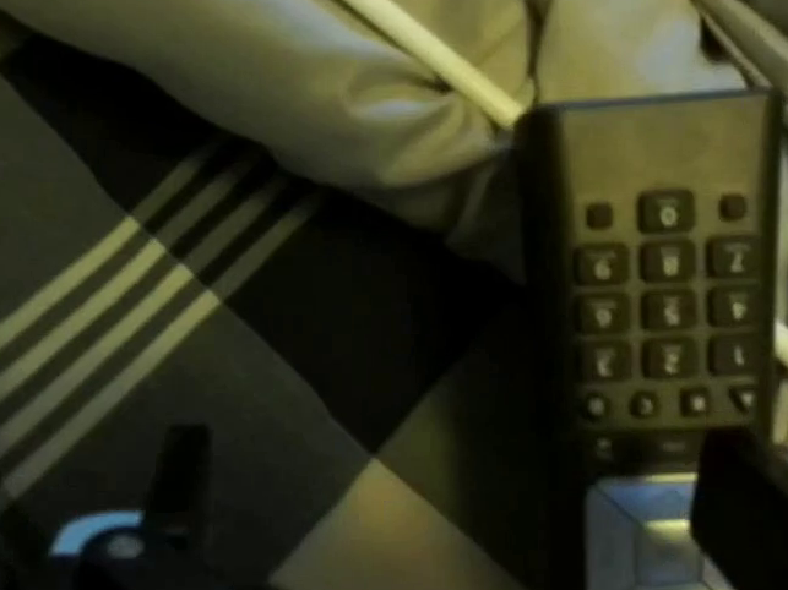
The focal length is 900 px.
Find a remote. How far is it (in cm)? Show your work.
Pixel: (646, 171)
Endpoints: (535, 374), (772, 359)
Size in the image = √((772 − 535)² + (374 − 359)²) = 237 px
Physical size ≈ 4.7 cm
Distance from the camera = focal length × physical size / size in the image = 900 × 4.7 / 237 = 17.8 cm
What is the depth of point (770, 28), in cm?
22.7
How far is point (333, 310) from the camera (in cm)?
24.8
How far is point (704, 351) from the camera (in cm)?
18.4
